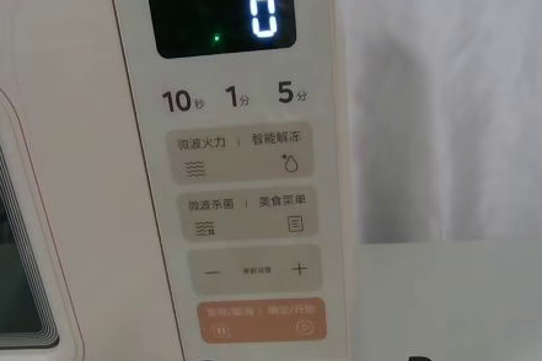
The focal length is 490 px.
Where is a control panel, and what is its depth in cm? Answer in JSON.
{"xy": [246, 161], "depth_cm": 19.5}
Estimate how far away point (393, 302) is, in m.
0.386
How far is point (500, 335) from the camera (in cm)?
33.8
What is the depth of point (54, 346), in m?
0.243
